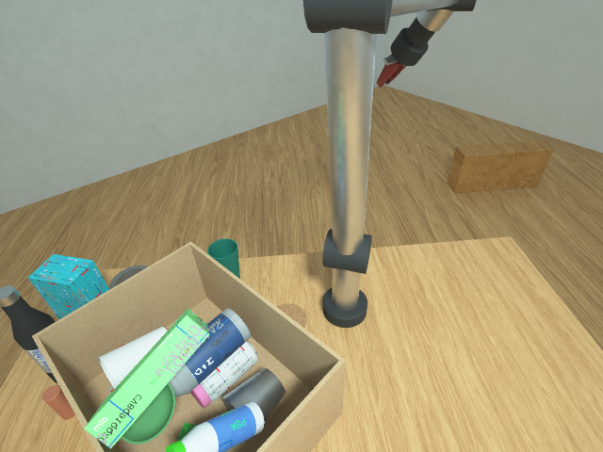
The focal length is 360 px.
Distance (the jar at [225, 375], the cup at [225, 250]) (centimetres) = 31
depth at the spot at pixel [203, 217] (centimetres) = 242
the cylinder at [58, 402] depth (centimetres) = 61
